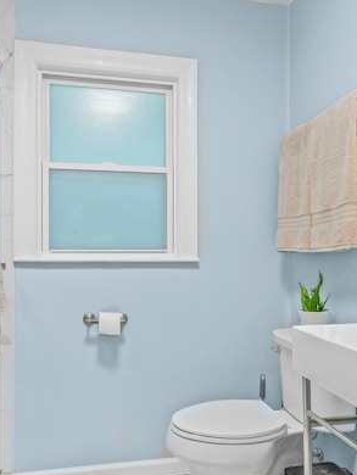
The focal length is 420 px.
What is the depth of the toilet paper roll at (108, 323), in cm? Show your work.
Edges: (98, 324), (121, 324)
Actual span ≈ 10.8 cm
Span in the image = 121 − 98 = 23 px
Distance from the camera = focal length × actual span / span in the image = 420 × 10.8 / 23 = 197.2 cm
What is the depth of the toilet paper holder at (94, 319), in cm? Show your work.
Edges: (82, 319), (128, 318)
Actual span ≈ 21.4 cm
Span in the image = √((128 − 82)² + (319 − 318)²) = 46 px
Distance from the camera = focal length × actual span / span in the image = 420 × 21.4 / 46 = 195.4 cm
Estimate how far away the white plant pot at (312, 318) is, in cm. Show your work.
Edges: (299, 318), (329, 317)
Actual span ≈ 12.5 cm
Span in the image = √((329 − 299)² + (318 − 317)²) = 30 px
Distance from the camera = focal length × actual span / span in the image = 420 × 12.5 / 30 = 175.0 cm
